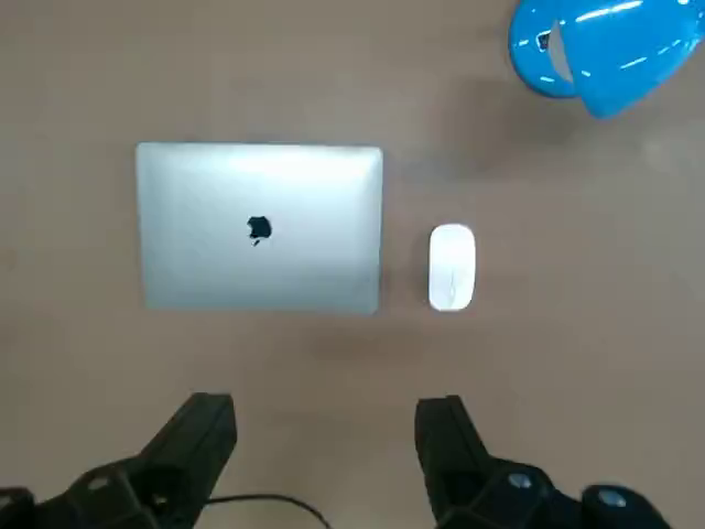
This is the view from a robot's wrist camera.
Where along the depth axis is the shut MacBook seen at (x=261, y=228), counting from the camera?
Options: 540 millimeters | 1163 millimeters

540 millimeters

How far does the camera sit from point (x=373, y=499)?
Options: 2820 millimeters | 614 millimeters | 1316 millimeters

614 millimeters

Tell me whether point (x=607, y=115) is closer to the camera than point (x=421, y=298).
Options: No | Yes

Yes

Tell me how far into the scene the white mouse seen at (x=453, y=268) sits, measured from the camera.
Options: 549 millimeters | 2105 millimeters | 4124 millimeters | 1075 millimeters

549 millimeters

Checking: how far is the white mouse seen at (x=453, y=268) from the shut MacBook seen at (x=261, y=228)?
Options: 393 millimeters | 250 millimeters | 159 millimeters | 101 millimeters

250 millimeters

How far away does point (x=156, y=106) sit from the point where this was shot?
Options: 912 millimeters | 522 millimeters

522 millimeters

